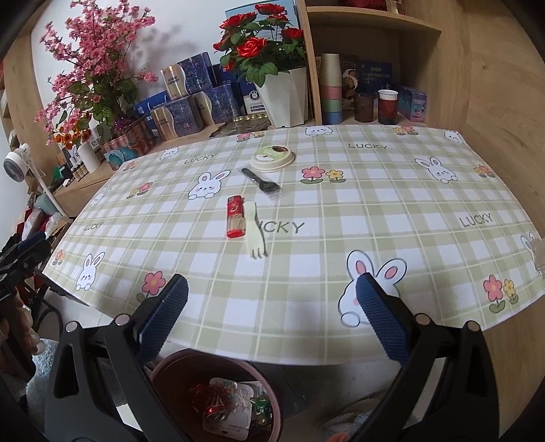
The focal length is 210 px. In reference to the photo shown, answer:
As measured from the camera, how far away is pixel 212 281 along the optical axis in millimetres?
241

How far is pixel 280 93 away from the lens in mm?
534

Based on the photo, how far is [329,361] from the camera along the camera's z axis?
15.5cm

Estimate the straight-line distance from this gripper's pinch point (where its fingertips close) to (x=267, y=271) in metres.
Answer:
0.114

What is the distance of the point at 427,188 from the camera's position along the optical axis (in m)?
0.291

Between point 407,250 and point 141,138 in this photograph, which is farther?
point 141,138

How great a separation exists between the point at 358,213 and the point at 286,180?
142mm

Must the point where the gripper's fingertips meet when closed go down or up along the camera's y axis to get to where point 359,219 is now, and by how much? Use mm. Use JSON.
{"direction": "up", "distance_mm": 35}

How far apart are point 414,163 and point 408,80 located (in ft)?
1.826

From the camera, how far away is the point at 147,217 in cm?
36.5

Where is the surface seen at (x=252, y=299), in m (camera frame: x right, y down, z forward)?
(-0.022, 0.089, 0.217)

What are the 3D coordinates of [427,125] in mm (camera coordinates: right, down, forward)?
(552, -330, 543)

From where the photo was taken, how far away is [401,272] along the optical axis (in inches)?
7.97

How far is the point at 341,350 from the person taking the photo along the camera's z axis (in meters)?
0.160

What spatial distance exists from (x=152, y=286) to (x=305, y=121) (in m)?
0.635

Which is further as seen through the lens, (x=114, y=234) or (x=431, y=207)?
(x=114, y=234)

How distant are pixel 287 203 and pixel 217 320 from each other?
0.645 ft

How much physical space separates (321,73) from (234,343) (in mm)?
655

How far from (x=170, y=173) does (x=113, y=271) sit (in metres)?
0.295

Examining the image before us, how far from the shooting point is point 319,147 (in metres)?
0.441

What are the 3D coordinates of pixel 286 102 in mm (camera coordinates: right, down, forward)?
(41, -343, 558)

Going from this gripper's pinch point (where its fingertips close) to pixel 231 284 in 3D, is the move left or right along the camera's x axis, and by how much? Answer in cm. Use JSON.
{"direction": "left", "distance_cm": 5.0}

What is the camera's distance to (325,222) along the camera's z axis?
0.281 m

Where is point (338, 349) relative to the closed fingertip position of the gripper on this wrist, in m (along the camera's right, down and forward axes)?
(0.060, 0.087, 0.033)

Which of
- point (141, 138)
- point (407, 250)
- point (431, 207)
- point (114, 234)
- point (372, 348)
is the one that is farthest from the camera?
point (141, 138)

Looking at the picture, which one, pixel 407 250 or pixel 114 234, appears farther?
pixel 114 234

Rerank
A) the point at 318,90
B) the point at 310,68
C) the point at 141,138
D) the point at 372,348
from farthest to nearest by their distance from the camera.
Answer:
1. the point at 141,138
2. the point at 318,90
3. the point at 310,68
4. the point at 372,348
